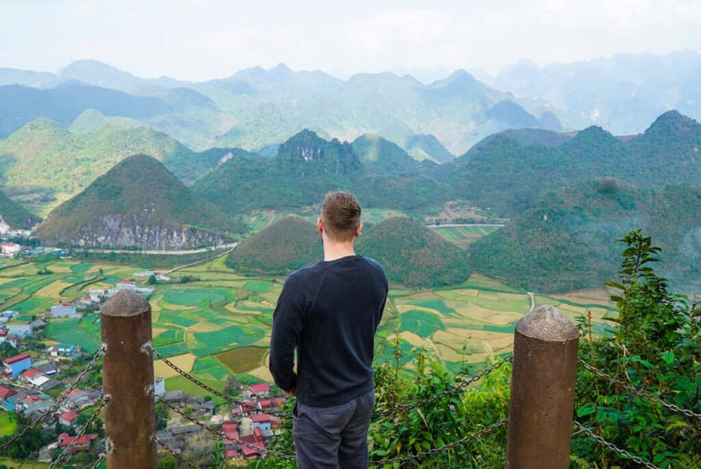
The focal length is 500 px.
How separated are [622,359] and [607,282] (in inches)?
30.0

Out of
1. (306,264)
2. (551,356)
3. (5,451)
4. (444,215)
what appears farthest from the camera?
(444,215)

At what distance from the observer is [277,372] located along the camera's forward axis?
2.18 meters

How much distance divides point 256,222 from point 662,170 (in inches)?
1696

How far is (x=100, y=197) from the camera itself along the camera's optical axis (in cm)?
4834

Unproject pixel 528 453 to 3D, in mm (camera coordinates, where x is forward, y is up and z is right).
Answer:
(2217, -972, 790)

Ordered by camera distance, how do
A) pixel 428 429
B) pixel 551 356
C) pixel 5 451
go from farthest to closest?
pixel 5 451 → pixel 428 429 → pixel 551 356

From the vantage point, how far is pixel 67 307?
79.8 ft

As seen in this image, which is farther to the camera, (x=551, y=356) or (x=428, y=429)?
(x=428, y=429)

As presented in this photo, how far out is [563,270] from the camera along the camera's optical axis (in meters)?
32.1

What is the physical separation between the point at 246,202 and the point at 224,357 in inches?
1539

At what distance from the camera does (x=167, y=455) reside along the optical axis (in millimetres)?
10688

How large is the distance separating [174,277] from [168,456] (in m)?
24.5

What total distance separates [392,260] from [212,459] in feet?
79.7

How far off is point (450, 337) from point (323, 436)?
2109 cm

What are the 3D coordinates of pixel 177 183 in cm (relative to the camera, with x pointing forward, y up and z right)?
(5103, 519, -1771)

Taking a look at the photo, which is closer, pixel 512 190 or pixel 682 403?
pixel 682 403

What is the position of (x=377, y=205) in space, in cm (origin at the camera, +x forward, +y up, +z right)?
(5809, 335, 314)

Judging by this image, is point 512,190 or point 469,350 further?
point 512,190

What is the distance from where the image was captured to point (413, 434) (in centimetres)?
312

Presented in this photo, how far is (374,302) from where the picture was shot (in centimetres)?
220

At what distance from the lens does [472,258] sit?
36.7 m

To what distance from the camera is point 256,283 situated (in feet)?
108
